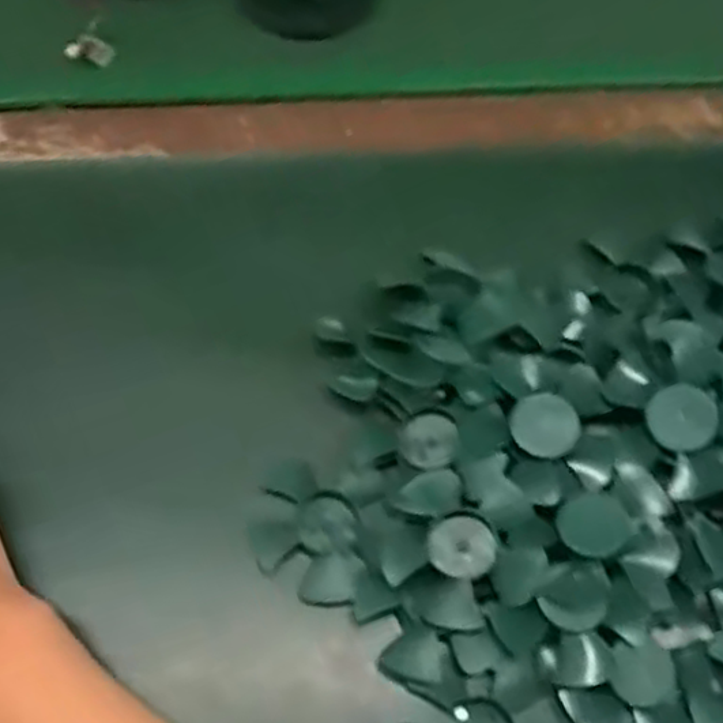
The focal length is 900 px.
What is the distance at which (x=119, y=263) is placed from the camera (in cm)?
51.1

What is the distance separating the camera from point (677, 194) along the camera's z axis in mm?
525

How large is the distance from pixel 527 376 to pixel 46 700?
261 mm

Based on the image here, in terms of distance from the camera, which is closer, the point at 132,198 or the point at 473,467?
the point at 473,467

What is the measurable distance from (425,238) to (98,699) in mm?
292

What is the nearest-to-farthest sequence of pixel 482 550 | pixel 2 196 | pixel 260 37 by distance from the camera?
pixel 482 550 < pixel 2 196 < pixel 260 37

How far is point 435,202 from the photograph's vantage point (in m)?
0.511

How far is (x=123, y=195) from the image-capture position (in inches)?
20.05

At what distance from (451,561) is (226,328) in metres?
0.194

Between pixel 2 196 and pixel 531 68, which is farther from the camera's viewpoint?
pixel 531 68

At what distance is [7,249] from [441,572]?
0.296 meters

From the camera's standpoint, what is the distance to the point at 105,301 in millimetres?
510

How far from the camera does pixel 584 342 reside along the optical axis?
47.3 cm

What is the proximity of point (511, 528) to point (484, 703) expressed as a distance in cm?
7.9

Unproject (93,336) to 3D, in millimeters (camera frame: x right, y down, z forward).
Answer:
(-153, -14, 510)

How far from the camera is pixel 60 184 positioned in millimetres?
505

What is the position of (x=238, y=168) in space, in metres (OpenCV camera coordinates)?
(-0.069, -0.109, 0.511)

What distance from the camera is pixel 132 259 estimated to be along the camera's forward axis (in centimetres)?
51.2

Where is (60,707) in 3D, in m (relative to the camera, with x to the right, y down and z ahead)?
(-0.124, 0.143, 0.363)

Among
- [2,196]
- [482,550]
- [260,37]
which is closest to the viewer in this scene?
[482,550]

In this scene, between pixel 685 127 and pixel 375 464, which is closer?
pixel 375 464

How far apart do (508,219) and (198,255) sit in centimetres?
17.8

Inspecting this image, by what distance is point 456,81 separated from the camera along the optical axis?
562 millimetres
